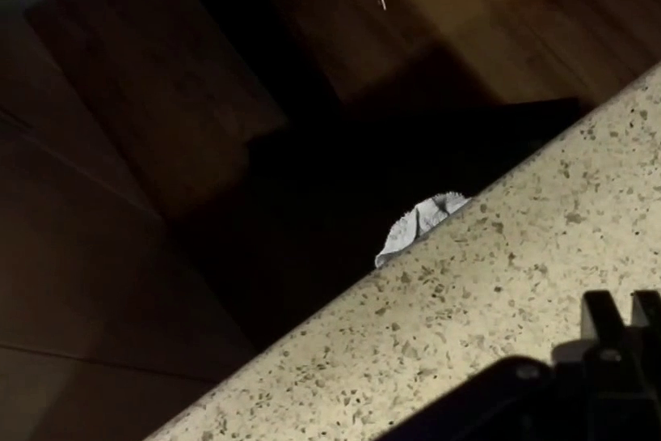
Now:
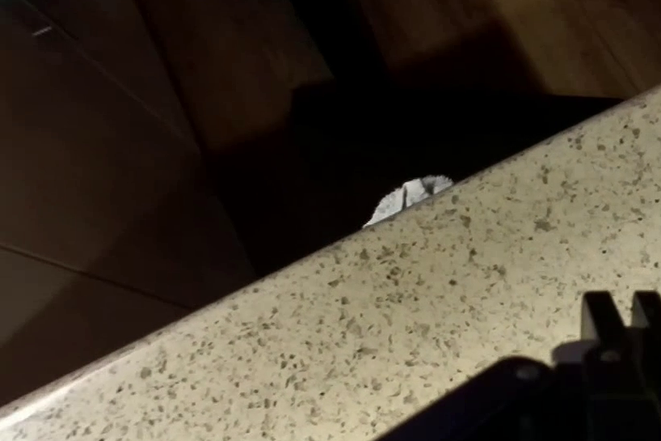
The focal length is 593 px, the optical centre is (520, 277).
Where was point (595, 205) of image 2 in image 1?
[620, 190]
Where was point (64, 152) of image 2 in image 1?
[36, 241]
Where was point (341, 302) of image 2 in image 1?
[392, 328]
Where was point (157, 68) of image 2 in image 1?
[102, 144]
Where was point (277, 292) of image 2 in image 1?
[326, 331]
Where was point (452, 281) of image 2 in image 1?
[497, 288]
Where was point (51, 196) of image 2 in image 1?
[35, 286]
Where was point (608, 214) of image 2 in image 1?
[634, 197]
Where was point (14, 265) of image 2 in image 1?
[18, 362]
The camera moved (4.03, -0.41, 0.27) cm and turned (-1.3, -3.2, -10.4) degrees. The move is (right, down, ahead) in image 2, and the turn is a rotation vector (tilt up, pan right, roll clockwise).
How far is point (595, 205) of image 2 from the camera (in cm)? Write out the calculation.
Same point in image 1: (620, 190)
Lens distortion: small
Without the rotation = (620, 190) rotated by (1.3, 3.2, 10.4) degrees = (670, 198)
Shift in x = 670 - 595 = 75 px
Pixels from centre = 670 - 520 = 150 px
Depth = (focal length × move right - pixels from centre × move ahead) / shift = (593 × 4.03 - 150 × 0.27) / 75 = (2389.79 - 40.5) / 75 = 2349.29 / 75 = 31.3 cm
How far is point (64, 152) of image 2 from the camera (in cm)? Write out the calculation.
Same point in image 1: (36, 241)
Lens distortion: small
Without the rotation = (36, 241) rotated by (1.3, 3.2, 10.4) degrees = (102, 149)
Shift in x = 102 - 64 = 38 px
Pixels from centre = 102 - 520 = -418 px
Depth = (focal length × move right - pixels from centre × move ahead) / shift = (593 × 4.03 - (-418) × 0.27) / 38 = (2389.79 - (-112.86)) / 38 = 2502.65 / 38 = 65.9 cm
